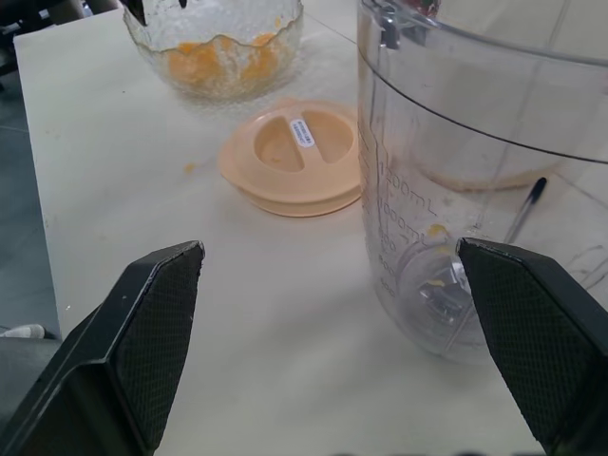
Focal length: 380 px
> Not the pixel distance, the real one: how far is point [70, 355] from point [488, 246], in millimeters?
87 millimeters.
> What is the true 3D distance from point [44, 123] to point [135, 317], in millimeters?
453 millimeters.
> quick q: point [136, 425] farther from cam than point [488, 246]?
No.
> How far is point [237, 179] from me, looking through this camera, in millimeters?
297 millimeters.
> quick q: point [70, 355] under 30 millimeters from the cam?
No.
